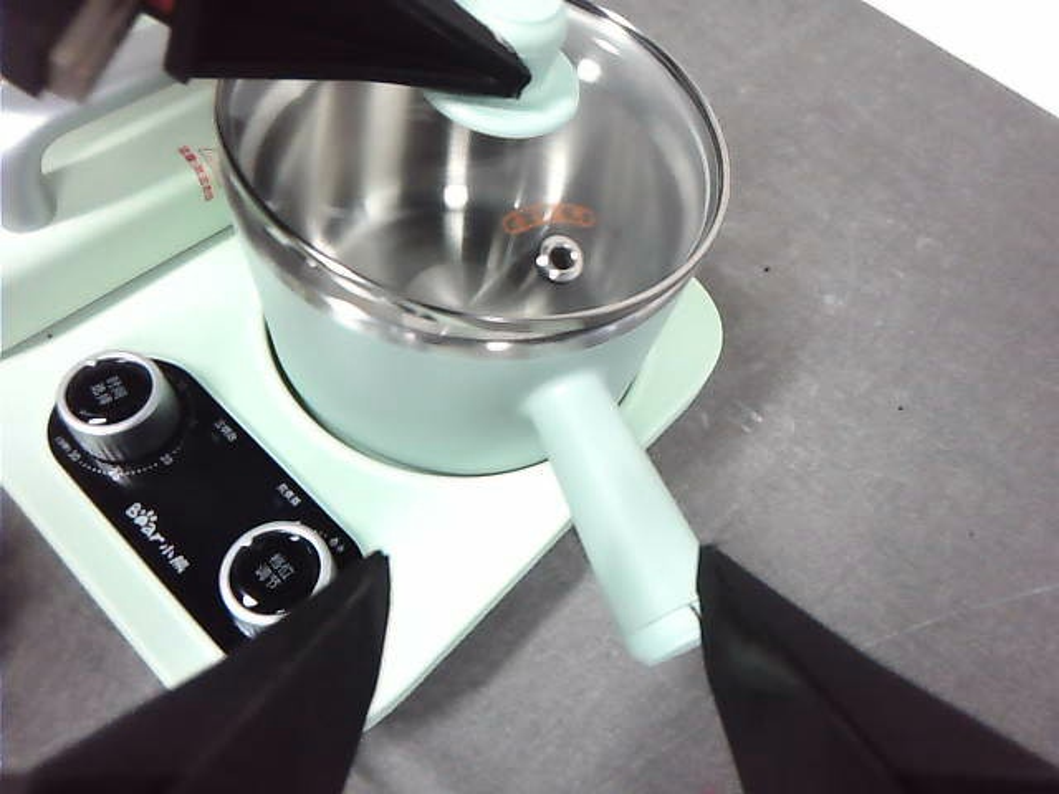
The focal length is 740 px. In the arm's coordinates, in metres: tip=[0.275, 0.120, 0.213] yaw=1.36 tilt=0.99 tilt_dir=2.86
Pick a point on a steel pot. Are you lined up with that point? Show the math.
Steel pot: at (469, 288)
Spot straight below the gripper: (479, 769)
Error right in the image ≈ -0.019 m
Error up in the image ≈ 0.146 m
Image right, in the arm's axes = (cos(yaw), sin(yaw)) = (cos(1.36), sin(1.36)) = (0.209, 0.978)
Image up, in the arm's axes = (-sin(yaw), cos(yaw)) = (-0.978, 0.209)
Move = error right × image right + error up × image up = -0.019 × (0.209, 0.978) + 0.146 × (-0.978, 0.209) = (-0.147, 0.012) m
Goal = tip + move = (0.275, 0.120) + (-0.147, 0.012) = (0.128, 0.132) m
Length of the move = √((-0.147)² + 0.012²) = 0.147 m
Lined up (within 0.02 m)? 0.147 ≥ 0.02, so no
